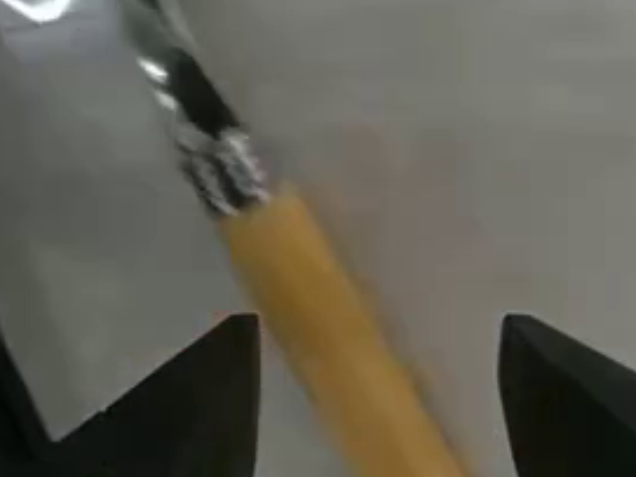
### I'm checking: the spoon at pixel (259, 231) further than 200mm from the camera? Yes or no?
No

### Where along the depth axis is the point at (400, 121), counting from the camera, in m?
I'd say 0.100m.

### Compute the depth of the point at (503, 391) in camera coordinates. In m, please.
About 0.104m from the camera.

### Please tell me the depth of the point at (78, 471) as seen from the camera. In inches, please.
It's 2.5in away.

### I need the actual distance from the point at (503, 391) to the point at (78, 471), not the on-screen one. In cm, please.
approx 6.0cm

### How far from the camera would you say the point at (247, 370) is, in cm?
The camera is 9.1cm from the point at (247, 370).

